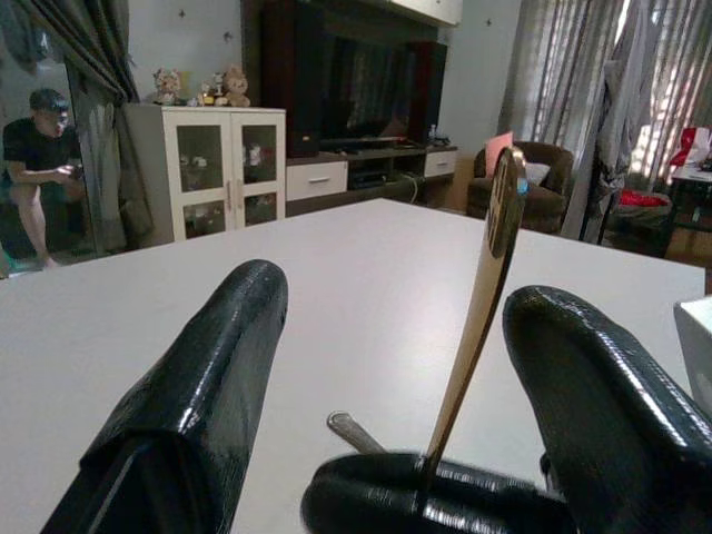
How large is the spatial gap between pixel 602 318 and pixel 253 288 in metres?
0.065

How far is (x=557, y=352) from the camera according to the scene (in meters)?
0.083

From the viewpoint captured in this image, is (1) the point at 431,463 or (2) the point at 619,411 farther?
(1) the point at 431,463

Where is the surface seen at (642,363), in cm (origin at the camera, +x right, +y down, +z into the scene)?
(4.4, 1.5, 7.0)

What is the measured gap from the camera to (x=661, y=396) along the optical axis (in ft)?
0.210

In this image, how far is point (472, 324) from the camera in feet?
0.349

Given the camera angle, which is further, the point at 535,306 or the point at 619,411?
the point at 535,306

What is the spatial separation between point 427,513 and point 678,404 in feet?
0.232

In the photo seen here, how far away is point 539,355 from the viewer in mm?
90

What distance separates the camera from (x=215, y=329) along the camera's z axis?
0.073m

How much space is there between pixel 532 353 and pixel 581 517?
30 millimetres

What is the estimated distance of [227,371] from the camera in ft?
0.220

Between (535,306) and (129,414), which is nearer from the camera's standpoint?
(129,414)

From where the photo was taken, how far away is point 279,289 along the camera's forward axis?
0.333ft

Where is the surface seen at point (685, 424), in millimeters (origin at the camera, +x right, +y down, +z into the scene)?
(44, 21, 60)

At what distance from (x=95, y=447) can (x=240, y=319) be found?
28 mm

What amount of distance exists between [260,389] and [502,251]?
56mm

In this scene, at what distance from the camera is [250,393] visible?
7.9cm

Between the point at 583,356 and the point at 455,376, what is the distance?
38 mm

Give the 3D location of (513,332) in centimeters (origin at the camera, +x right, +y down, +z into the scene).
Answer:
(3.4, 1.4, 9.9)

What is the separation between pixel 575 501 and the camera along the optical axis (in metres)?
0.078
